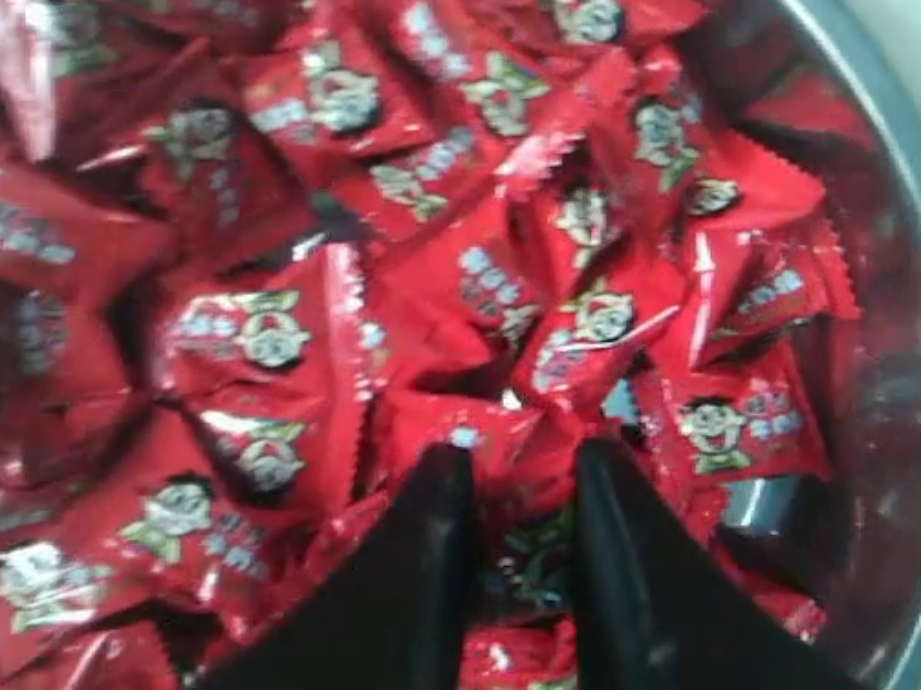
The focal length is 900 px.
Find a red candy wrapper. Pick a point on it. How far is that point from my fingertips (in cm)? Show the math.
Where the fingertips would meet: at (526, 506), depth ≈ 12.0 cm
Red candy wrapper: at (326, 99), depth ≈ 15.3 cm
Forward = object depth - fingertip depth = 15.3 - 12.0 = 3.3 cm
Right of the fingertips ≈ -3.4 cm
Down from the fingertips ≈ -6.0 cm
Total distance = √(forward² + right² + down²) = √(3.3² + (-3.4)² + (-6.0)²) = 7.6 cm
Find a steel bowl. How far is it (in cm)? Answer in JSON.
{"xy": [885, 548], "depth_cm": 17.8}
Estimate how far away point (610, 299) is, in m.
0.166
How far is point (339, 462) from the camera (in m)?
0.175
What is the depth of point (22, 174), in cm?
14.4
